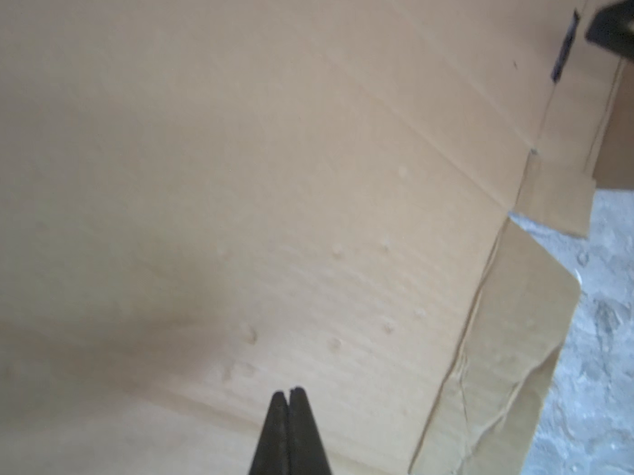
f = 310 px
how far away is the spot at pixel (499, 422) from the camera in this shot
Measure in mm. Somewhere near 210 millimetres.
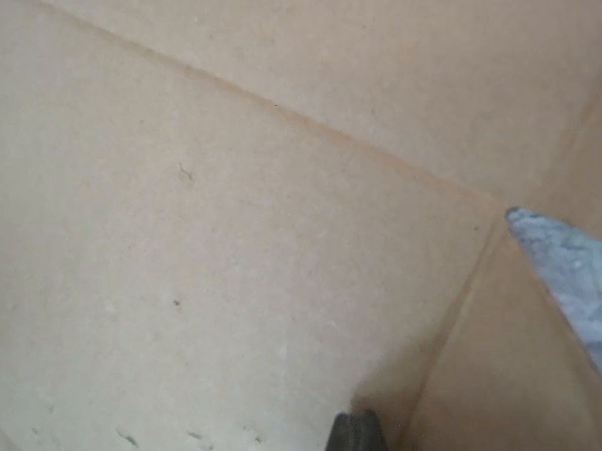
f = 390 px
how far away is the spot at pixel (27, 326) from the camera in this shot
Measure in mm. Somewhere near 157 millimetres.
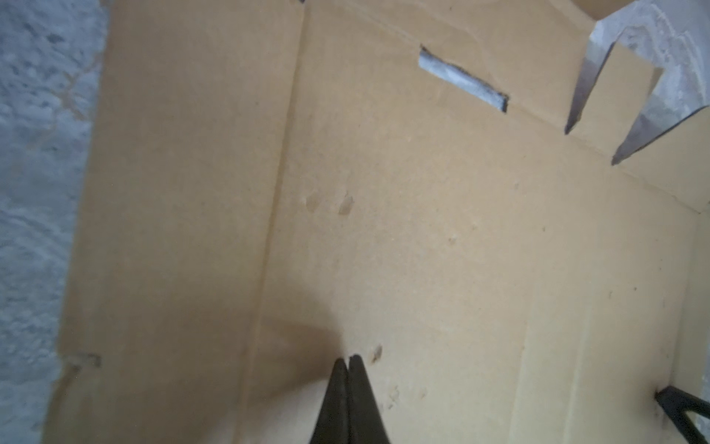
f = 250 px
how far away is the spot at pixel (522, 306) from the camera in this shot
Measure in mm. Somewhere near 133 millimetres.
